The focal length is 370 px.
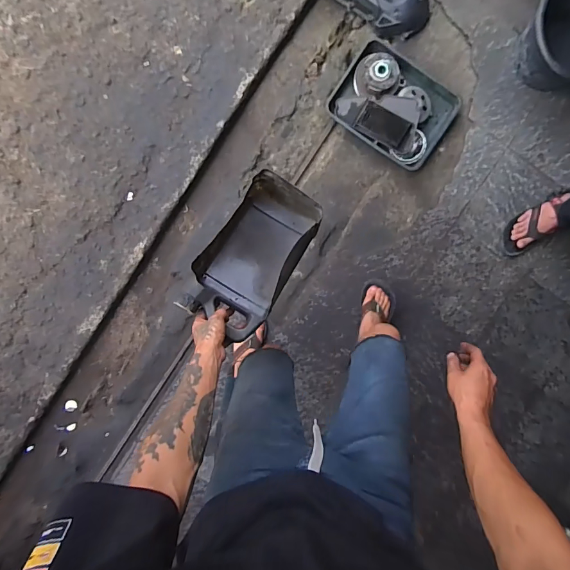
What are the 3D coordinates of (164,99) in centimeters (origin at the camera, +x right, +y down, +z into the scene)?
(-38.3, -58.6, 117.9)

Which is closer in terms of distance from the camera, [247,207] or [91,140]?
[247,207]

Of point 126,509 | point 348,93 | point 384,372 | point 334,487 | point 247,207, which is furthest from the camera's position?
point 348,93

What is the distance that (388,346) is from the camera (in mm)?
689

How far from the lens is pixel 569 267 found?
120.8 centimetres

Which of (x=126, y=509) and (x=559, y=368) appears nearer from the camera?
(x=126, y=509)

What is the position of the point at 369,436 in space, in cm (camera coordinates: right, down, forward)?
(13.2, 23.6, 58.0)

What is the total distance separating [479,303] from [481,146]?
50.1 centimetres

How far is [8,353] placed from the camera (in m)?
1.24

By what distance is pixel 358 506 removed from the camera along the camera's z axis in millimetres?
491

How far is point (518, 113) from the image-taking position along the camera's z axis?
3.809 ft

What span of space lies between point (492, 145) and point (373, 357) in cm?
90.2

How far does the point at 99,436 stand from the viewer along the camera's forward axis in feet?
4.26

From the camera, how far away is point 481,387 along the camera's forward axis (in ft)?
1.90

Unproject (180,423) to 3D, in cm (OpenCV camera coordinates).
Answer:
(-13.4, 17.7, 47.7)

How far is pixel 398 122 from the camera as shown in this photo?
3.574 feet

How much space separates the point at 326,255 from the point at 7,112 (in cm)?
110.5

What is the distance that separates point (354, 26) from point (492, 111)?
510 mm

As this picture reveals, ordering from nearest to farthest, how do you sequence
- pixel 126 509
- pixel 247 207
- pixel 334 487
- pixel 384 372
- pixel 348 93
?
pixel 126 509, pixel 334 487, pixel 384 372, pixel 247 207, pixel 348 93

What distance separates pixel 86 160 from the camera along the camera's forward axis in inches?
46.36

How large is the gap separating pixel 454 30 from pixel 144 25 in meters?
0.96

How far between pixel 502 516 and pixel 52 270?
130.1 centimetres

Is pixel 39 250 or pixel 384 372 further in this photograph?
pixel 39 250
